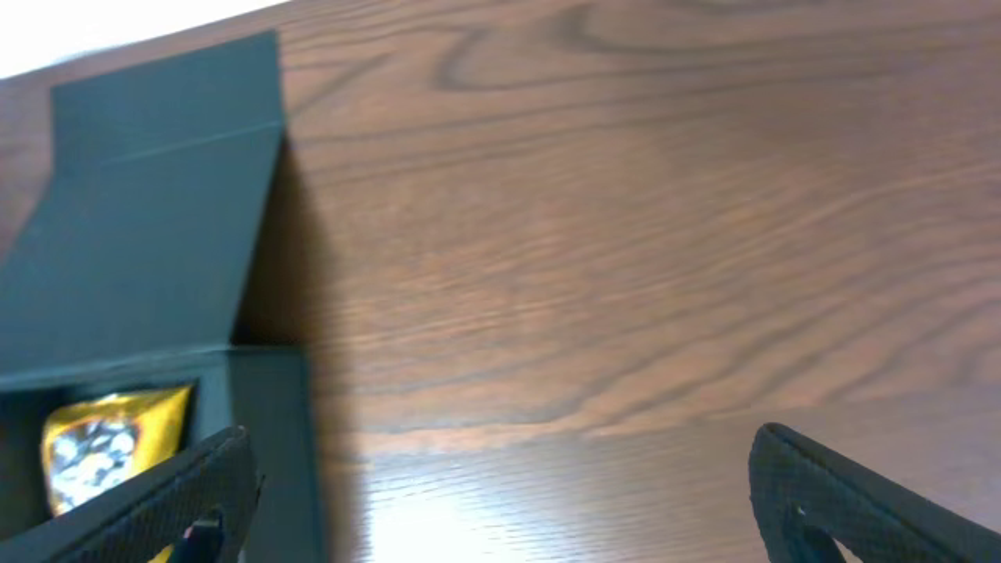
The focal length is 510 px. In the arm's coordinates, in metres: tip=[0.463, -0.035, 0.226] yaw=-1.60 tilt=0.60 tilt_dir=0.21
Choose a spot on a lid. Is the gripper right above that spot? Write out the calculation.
Lid: pixel (130, 257)
Where the gripper would land: (554, 388)
Gap right in the image ≈ -0.271 m
Gap up in the image ≈ 0.081 m
Image right, in the arm's axes = (cos(yaw), sin(yaw)) = (cos(-1.60), sin(-1.60)) = (-0.029, -1.000)
Image up, in the arm's axes = (-sin(yaw), cos(yaw)) = (1.000, -0.029)
Move = gap right × image right + gap up × image up = -0.271 × (-0.029, -1.000) + 0.081 × (1.000, -0.029) = (0.089, 0.269) m
Goal = tip + move = (0.463, -0.035) + (0.089, 0.269) = (0.552, 0.234) m
Length of the move = √(0.089² + 0.269²) = 0.283 m
Lined up (within 0.02 m)? 0.283 ≥ 0.02, so no
